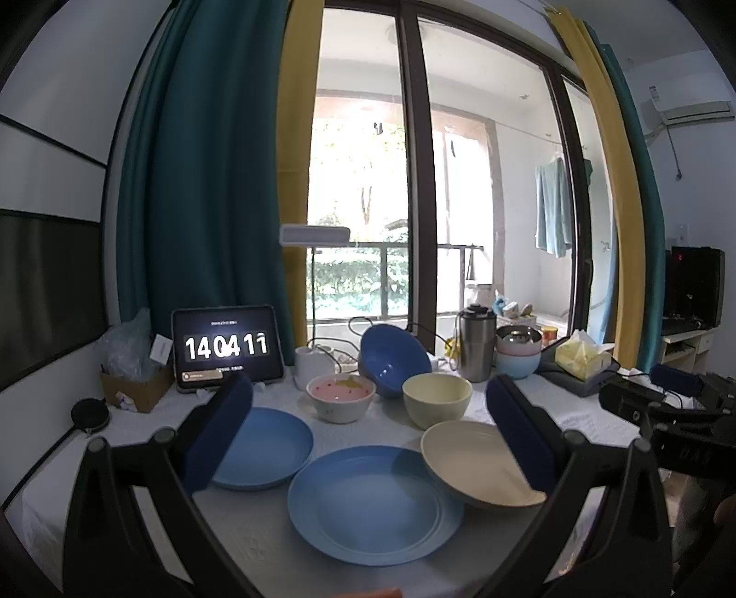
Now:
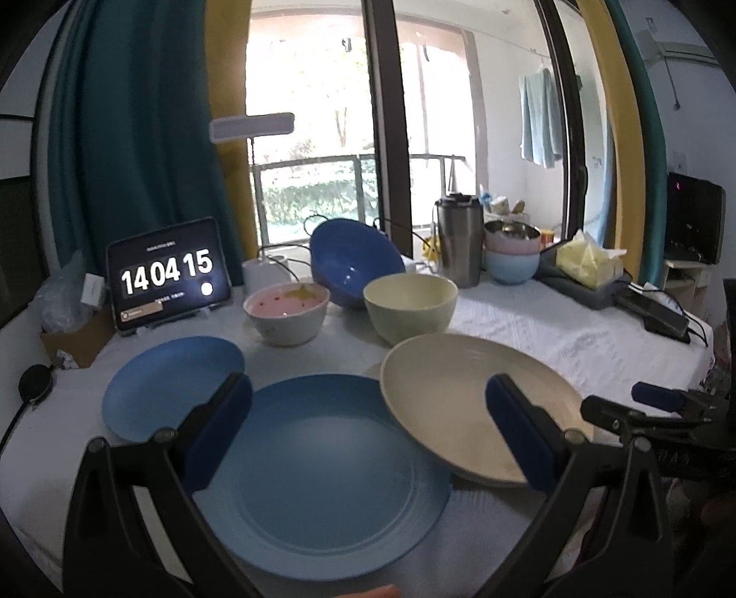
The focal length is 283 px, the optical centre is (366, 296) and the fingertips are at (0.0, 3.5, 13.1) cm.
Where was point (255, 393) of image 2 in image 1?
[326, 456]
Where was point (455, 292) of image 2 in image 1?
[470, 390]
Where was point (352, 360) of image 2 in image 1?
[391, 437]
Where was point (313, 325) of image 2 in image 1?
[361, 409]
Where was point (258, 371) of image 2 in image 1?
[319, 440]
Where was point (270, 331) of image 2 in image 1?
[329, 412]
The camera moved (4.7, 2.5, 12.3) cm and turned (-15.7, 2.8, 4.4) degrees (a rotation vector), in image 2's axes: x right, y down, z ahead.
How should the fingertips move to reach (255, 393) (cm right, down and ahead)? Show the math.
In image 1: (326, 456)
Lens distortion: too large to triangulate
Depth by eye: about 24.4 cm
Right of the camera: about -10.5 cm
Down from the camera: about 9.3 cm
Offset = (right, down, depth) - fingertips = (-10.5, 9.3, 24.4) - (0.0, 3.5, 13.1) = (-10.5, 5.8, 11.3) cm
Between the fingers? no
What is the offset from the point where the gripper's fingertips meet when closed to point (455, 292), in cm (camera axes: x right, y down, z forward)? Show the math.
In image 1: (470, 390)
Lens distortion: small
Without the rotation = (470, 390) rotated by (15.7, -2.8, -4.4) degrees = (454, 301)
Disparity in y = 301 - 292 = 9 px, too small to triangulate
Depth by eye: about 33.7 cm
Right of the camera: about 11.0 cm
Down from the camera: about -0.5 cm
Offset = (right, down, depth) - fingertips = (11.0, -0.5, 33.7) - (0.0, 3.5, 13.1) = (11.0, -4.0, 20.6) cm
Between the fingers? no
